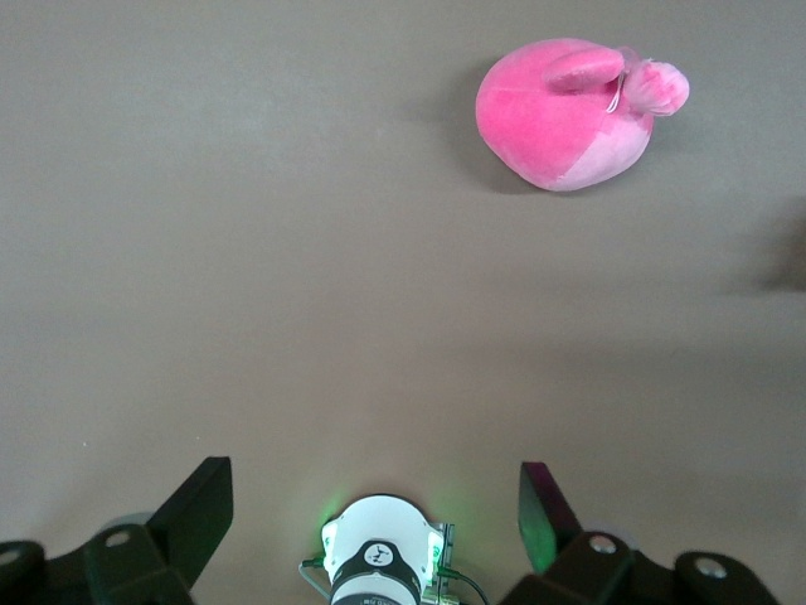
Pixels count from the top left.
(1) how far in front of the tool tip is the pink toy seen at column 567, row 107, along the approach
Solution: About 29.8 cm.
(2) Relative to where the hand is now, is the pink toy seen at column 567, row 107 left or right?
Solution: Right.
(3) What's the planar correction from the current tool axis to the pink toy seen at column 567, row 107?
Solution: Right 15.6 cm, then up 21.9 cm.
